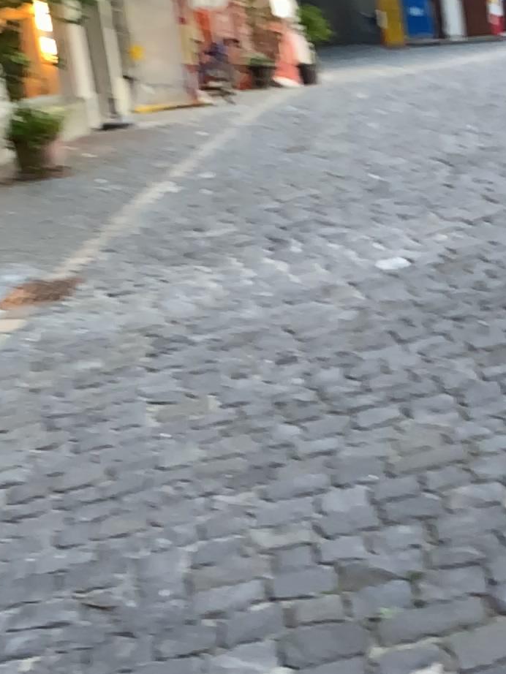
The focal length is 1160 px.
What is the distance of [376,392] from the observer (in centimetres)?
349

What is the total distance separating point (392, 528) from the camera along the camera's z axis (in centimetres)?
267

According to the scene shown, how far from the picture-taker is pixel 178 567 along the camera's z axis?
2738 millimetres

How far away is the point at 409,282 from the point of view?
453 cm

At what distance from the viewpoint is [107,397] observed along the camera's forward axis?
401cm

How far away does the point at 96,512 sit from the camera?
3136 millimetres

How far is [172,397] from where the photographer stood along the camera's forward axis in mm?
3868
